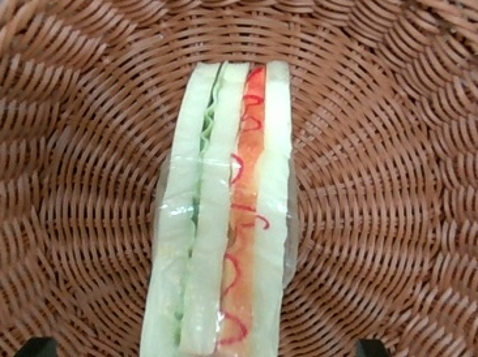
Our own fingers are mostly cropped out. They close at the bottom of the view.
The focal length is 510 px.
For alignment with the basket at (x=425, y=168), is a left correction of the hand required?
No
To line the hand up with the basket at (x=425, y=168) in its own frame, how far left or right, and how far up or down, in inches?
Right: 4.2 inches; up: 1.7 inches
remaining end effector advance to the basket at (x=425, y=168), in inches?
Roughly 4.5 inches
